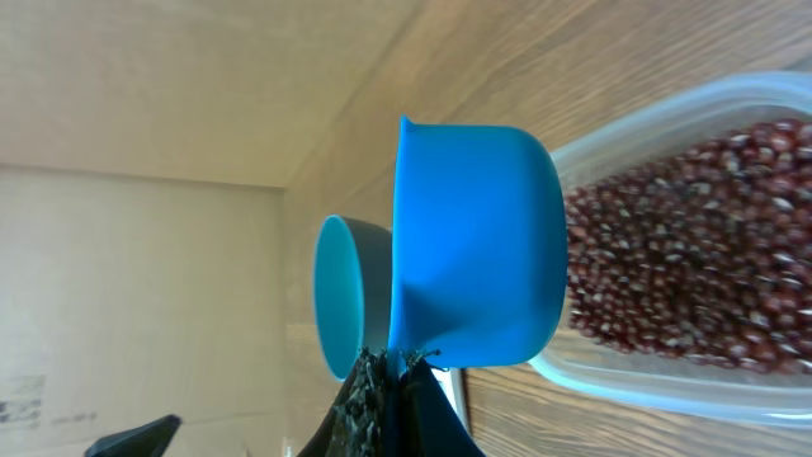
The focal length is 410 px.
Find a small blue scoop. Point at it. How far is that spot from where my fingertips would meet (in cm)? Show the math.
Where the fingertips would meet: pixel (401, 377), depth: about 9.5 cm
Small blue scoop: pixel (480, 227), depth: about 11.0 cm
Forward = object depth - fingertip depth = 11.0 - 9.5 = 1.5 cm
Right of the fingertips: about 2.1 cm
Down from the fingertips: about -3.4 cm
Straight-line distance = sqrt(forward^2 + right^2 + down^2) = sqrt(1.5^2 + 2.1^2 + (-3.4)^2) = 4.3 cm
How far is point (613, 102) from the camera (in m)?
0.256
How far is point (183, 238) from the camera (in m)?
1.060
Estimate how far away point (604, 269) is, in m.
0.208
